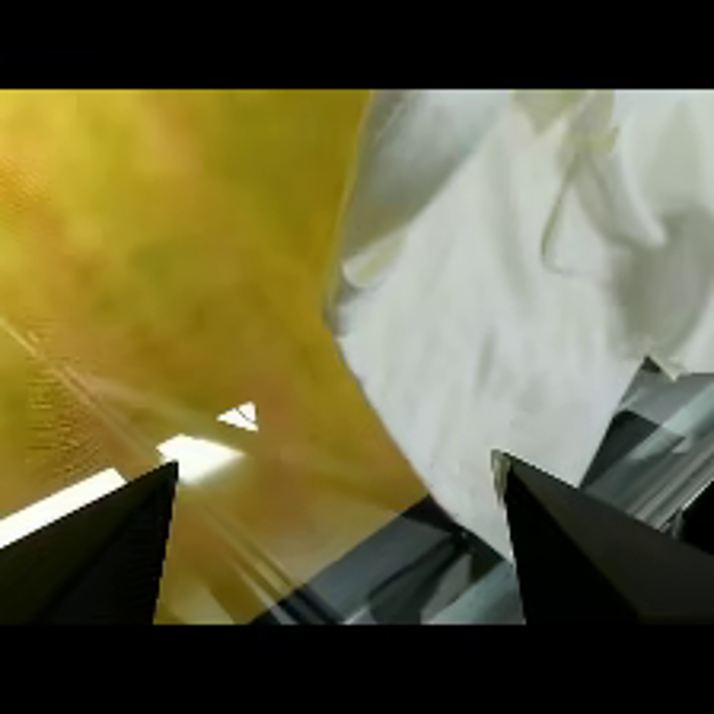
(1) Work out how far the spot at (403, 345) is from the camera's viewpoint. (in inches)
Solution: 12.8
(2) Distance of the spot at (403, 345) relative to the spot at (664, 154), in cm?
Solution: 18.9
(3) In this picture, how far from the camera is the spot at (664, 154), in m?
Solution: 0.397
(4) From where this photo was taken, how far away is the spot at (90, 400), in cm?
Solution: 22.7
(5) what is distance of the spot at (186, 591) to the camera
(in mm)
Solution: 290
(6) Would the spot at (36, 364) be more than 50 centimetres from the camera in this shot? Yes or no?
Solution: no
